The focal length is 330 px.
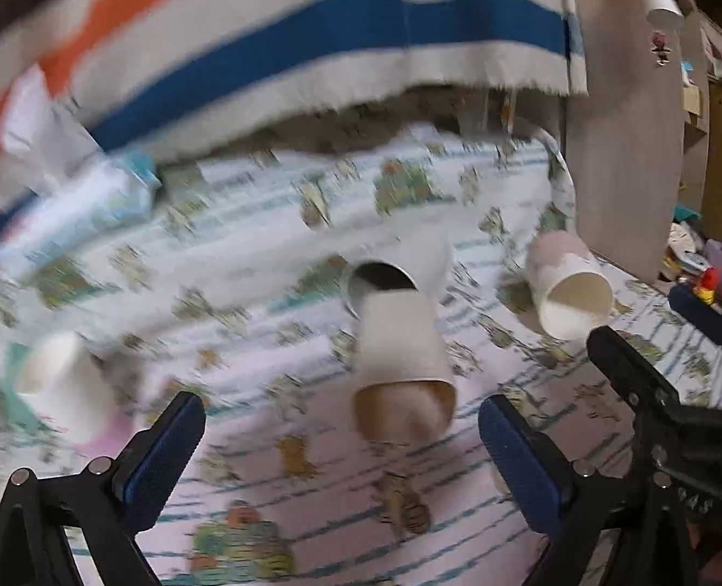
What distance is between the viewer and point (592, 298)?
0.923ft

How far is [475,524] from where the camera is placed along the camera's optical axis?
0.164 metres

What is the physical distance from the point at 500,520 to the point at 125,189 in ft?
1.306

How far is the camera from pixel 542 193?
45.4 centimetres

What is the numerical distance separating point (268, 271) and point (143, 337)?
0.541 ft

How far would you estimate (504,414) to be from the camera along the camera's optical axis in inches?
3.64

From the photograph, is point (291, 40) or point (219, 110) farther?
point (219, 110)

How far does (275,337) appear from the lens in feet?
1.099

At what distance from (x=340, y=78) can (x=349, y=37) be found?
0.042 metres

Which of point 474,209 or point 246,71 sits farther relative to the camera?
point 474,209

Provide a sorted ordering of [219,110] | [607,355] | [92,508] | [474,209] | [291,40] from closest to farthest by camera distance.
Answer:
1. [92,508]
2. [607,355]
3. [291,40]
4. [219,110]
5. [474,209]

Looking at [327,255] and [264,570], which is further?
[327,255]

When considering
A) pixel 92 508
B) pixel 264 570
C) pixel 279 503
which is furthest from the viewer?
pixel 279 503

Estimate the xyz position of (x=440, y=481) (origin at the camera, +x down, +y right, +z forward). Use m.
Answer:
(0.126, 0.055, 0.195)

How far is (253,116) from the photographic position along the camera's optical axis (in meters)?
0.309

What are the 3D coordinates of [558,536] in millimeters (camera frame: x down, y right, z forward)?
(51, 44, 47)

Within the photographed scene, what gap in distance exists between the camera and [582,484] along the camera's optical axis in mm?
56

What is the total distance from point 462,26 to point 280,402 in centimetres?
44.1

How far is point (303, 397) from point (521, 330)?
224mm

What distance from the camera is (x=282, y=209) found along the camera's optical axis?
311 millimetres

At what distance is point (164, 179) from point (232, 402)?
0.918 ft

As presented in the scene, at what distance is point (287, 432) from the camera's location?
0.242m

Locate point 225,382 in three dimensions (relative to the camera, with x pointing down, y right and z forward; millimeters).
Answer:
(84, -127, 289)
